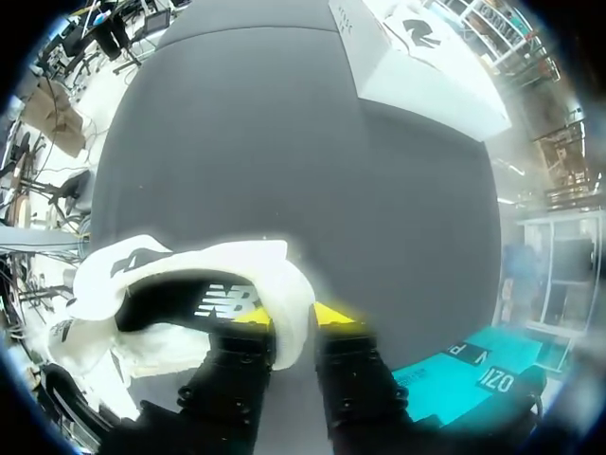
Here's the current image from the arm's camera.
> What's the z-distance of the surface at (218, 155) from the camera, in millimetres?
196 millimetres.
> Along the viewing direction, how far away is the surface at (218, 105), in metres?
0.199 metres.
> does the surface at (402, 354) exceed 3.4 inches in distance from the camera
Yep.
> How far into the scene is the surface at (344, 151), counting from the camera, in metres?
0.209 metres.
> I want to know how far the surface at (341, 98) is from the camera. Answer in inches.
8.4 inches.
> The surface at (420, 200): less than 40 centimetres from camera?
Yep.
